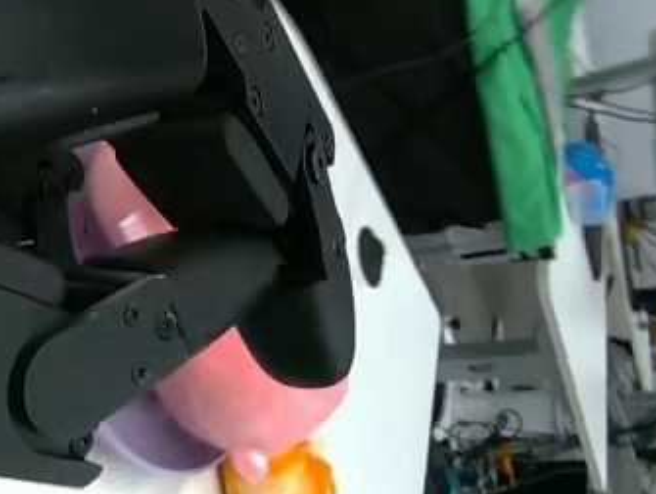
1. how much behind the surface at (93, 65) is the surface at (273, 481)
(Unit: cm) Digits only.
37.2
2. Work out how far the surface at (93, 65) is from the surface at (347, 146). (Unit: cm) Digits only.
67.9
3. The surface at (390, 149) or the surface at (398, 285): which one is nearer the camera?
surface at (398, 285)
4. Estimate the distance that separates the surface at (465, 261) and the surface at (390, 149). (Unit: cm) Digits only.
22.0
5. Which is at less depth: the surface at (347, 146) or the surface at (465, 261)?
surface at (347, 146)
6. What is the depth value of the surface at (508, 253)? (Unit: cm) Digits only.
114.3
